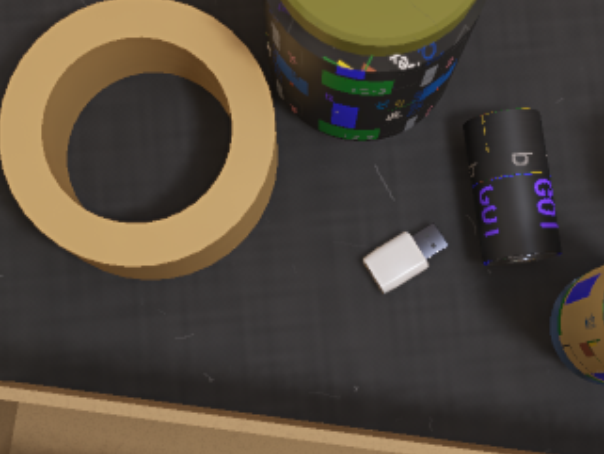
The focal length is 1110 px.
Measured from the camera, point (413, 238) is 48 cm away.
The picture puts the plug @ (403, 257) at a depth of 47 cm.
A straight line from the battery @ (512, 187) to the plug @ (403, 257) would be 6 cm long.
Measured from the camera, point (174, 236) is 43 cm away.
